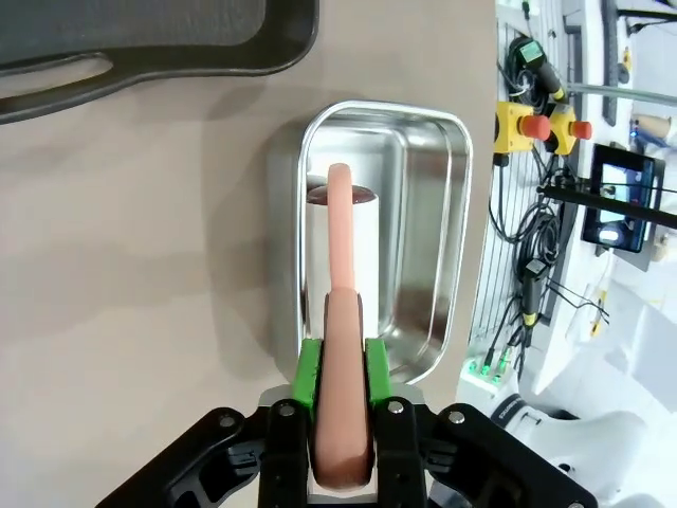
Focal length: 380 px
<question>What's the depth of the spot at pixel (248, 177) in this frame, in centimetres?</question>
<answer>That's 21.1 cm.</answer>
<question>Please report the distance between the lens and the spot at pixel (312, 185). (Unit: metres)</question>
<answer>Approximately 0.234 m.</answer>
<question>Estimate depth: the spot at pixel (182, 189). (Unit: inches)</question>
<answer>7.5 in from the camera.</answer>
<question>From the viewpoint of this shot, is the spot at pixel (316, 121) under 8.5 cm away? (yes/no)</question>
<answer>No.</answer>
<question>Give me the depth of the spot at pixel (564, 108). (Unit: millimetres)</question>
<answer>It's about 626 mm away.</answer>
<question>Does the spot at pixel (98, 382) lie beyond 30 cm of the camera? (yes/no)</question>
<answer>No.</answer>
